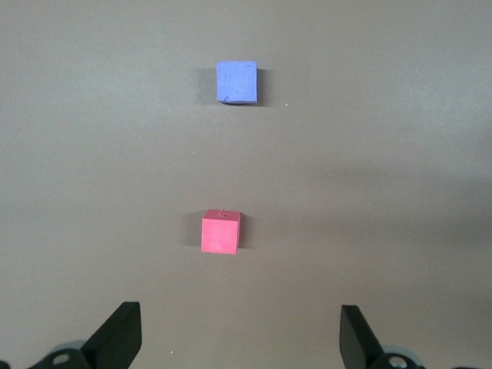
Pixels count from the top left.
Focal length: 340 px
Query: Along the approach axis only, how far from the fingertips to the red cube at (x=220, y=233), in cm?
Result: 40.6 centimetres
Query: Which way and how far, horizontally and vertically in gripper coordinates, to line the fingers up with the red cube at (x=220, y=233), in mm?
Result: left: 61 millimetres, down: 36 millimetres
